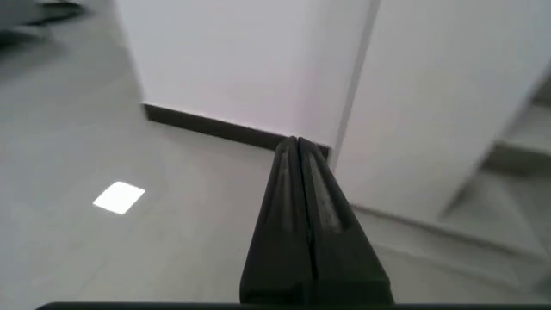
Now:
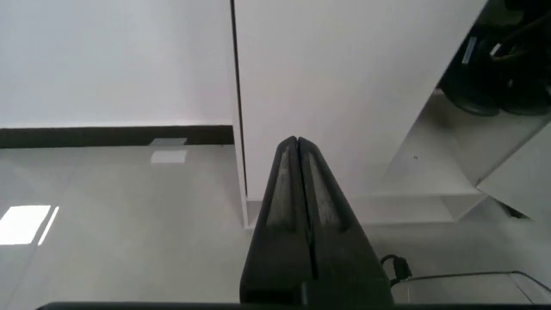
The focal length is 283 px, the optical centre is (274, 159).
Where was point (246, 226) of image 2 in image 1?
hidden
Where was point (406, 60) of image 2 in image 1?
[493, 99]
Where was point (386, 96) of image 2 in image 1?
[469, 128]
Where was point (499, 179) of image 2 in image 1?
out of view
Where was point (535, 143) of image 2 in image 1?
out of view
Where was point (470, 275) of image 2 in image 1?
out of view
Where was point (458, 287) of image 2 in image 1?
out of view
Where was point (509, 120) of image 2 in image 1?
out of view
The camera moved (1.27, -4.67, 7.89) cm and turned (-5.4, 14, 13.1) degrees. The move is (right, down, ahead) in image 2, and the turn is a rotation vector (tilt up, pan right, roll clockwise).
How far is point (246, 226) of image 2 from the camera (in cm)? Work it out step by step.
Match in image 1: hidden, so can't triangulate
Depth ~ 45.7 cm
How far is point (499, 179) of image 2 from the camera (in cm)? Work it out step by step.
Match in image 1: out of view, so can't triangulate
Depth ~ 39.0 cm
